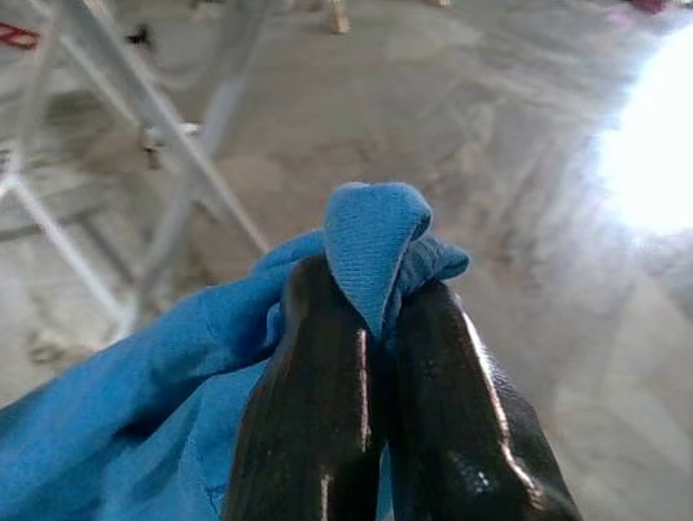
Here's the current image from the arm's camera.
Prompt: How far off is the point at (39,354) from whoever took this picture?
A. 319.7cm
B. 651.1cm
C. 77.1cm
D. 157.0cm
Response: C.

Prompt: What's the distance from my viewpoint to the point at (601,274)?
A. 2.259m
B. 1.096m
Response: B.

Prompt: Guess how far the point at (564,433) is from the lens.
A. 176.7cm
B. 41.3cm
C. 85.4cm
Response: C.

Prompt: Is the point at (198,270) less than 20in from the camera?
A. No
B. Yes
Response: A.

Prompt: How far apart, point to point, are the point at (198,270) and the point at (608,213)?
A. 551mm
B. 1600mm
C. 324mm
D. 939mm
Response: D.

